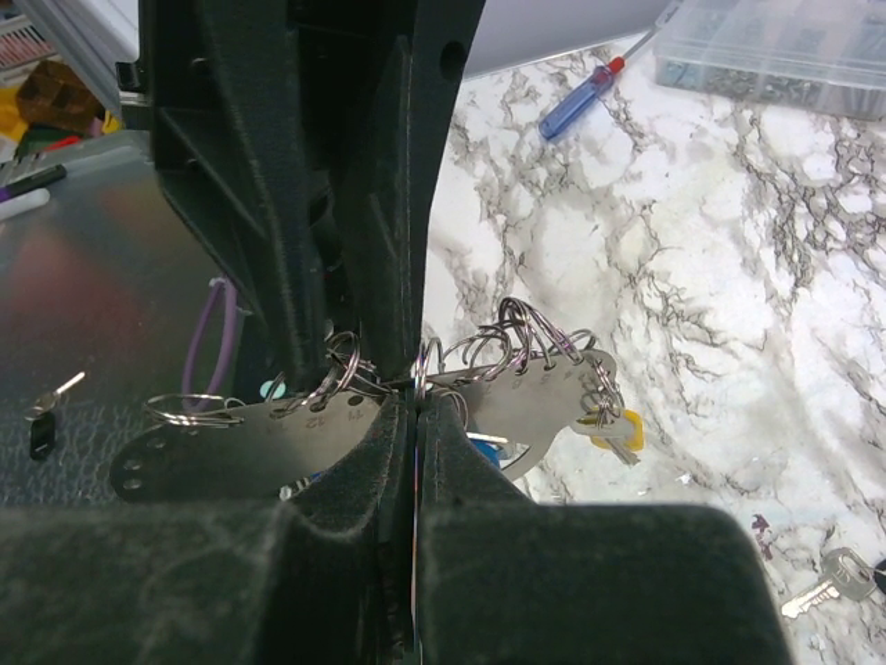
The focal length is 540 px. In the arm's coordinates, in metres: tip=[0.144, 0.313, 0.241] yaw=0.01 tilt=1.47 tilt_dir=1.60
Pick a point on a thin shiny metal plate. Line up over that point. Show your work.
Thin shiny metal plate: at (247, 460)
Spot straight below the gripper: (519, 572)
Offset right in the image ≈ -0.050 m
Offset up in the image ≈ -0.012 m (measured parallel to the ground, though from here the point appears above the landing spot)
Image right, in the arm's axes = (cos(yaw), sin(yaw)) = (cos(0.01), sin(0.01)) = (1.000, 0.010)
Image up, in the arm's axes = (-sin(yaw), cos(yaw)) = (-0.010, 1.000)
Move = offset right × image right + offset up × image up = -0.050 × (1.000, 0.010) + (-0.012) × (-0.010, 1.000) = (-0.050, -0.013) m
Goal = tip + move = (0.144, 0.313) + (-0.050, -0.013) = (0.094, 0.300) m
Distance to move = √((-0.050)² + (-0.013)²) = 0.052 m
Lined up before moving (within 0.02 m)? 0.052 ≥ 0.02, so no
